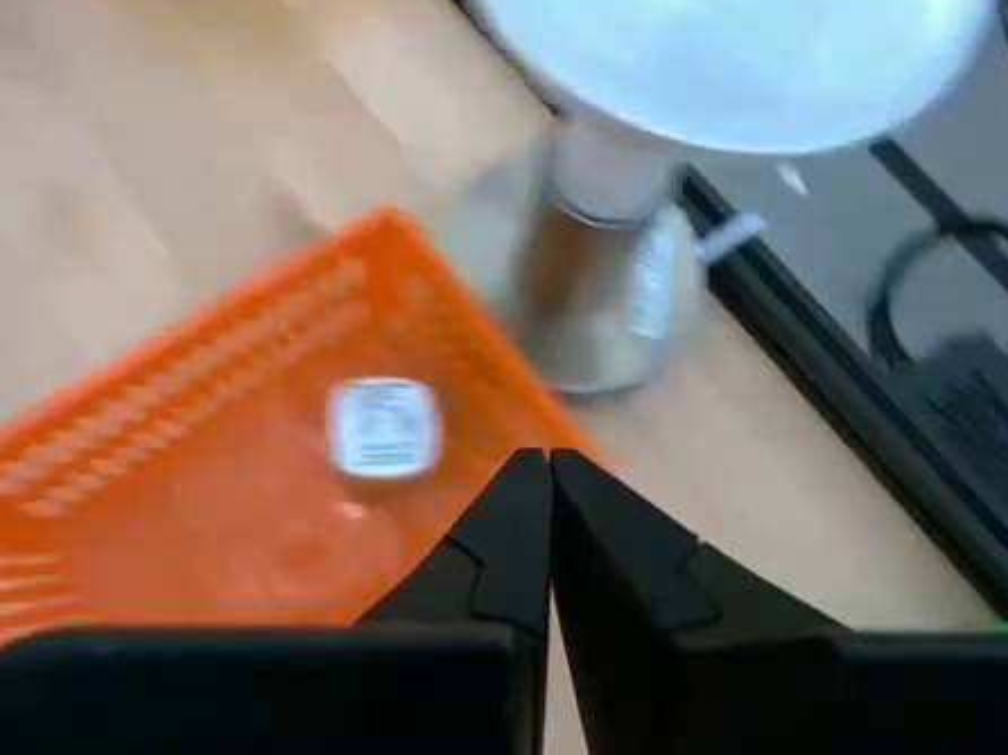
the small white plug grip opening:
3.3 cm.
the small white plug depth:
21.2 cm.
